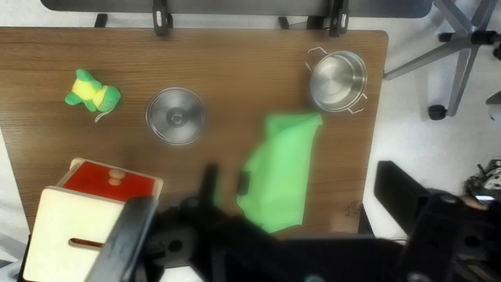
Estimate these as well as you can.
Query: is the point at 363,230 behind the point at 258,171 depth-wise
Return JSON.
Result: {"answer": true}
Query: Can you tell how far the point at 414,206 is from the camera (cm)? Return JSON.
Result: {"answer_cm": 11.6}
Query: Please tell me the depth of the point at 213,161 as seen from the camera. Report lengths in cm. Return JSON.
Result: {"answer_cm": 50.7}
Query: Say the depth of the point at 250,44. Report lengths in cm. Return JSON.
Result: {"answer_cm": 44.7}
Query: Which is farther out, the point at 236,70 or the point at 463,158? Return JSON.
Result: {"answer": "point at 463,158"}
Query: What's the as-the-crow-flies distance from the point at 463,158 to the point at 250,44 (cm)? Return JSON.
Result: {"answer_cm": 148.7}
